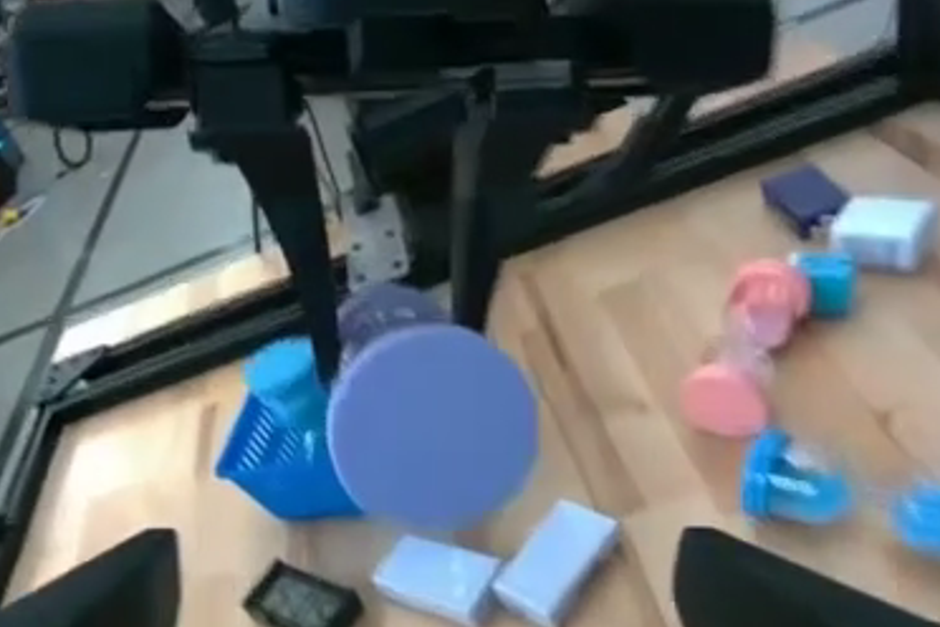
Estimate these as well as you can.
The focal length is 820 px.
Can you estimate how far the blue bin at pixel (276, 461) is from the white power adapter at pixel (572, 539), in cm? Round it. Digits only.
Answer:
19
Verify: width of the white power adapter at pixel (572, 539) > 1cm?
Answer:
Yes
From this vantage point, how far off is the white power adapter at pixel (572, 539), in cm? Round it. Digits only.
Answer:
40
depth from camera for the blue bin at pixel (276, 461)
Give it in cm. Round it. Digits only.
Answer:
51
